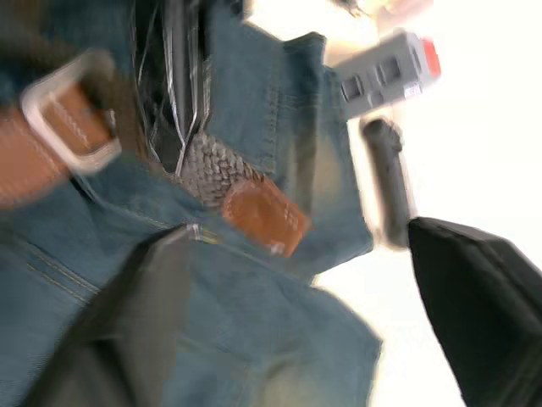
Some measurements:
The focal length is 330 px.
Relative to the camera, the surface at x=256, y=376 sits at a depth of 27.3 cm.
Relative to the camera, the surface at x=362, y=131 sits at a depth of 55.0 cm.
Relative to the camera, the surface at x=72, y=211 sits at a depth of 17.1 cm.
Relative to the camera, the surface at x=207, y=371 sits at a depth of 23.5 cm.
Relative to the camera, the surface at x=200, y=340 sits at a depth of 23.4 cm.
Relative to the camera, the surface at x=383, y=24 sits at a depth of 68.8 cm.
